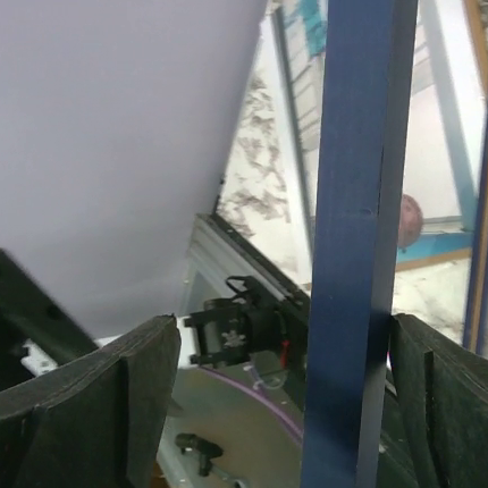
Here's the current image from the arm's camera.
> What's the camera depth reading for the dark metal bar at pixel 370,42? Answer in a sentence.
The dark metal bar at pixel 370,42 lies at roughly 125 mm from the camera.
> Is the dark metal bar at pixel 370,42 right of the gripper or left of it? Answer in a sentence.
The side of the gripper that the dark metal bar at pixel 370,42 is on is the right.
